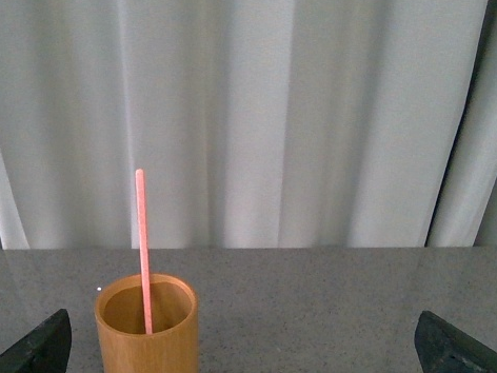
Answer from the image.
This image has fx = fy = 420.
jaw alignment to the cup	Left by 4.8 centimeters / down by 18.5 centimeters
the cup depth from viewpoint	32.2 centimeters
